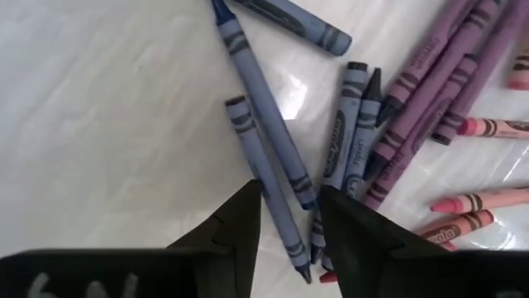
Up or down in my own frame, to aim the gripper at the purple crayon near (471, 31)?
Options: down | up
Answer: up
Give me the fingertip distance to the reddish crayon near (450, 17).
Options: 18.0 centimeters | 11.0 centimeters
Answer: 11.0 centimeters
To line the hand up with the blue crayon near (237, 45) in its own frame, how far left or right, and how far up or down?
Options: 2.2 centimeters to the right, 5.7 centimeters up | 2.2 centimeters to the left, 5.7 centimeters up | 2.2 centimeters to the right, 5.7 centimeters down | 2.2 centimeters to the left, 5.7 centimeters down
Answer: 2.2 centimeters to the left, 5.7 centimeters up
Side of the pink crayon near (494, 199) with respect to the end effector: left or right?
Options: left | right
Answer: right
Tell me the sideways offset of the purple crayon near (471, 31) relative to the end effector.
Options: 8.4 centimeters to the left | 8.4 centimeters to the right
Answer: 8.4 centimeters to the right
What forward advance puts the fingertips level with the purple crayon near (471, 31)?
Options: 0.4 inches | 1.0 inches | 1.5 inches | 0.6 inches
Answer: 1.5 inches
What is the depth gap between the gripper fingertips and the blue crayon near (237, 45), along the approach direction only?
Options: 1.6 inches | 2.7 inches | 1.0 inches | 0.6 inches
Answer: 0.6 inches
